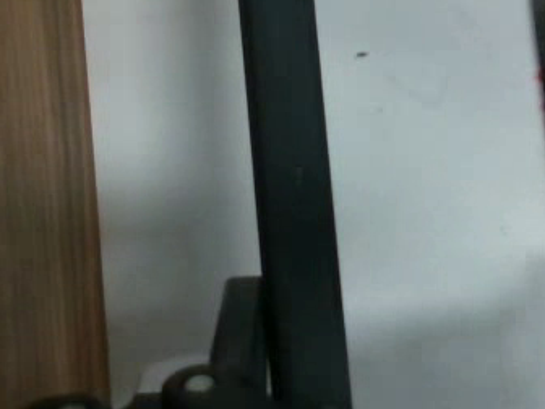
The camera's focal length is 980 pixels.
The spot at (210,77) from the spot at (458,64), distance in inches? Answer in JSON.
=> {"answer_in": 2.5}
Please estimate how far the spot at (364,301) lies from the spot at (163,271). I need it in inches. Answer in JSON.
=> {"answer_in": 2.0}
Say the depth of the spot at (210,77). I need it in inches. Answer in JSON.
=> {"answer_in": 10.0}
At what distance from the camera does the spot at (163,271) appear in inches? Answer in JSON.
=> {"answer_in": 9.9}
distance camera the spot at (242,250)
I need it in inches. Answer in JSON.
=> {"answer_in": 9.9}
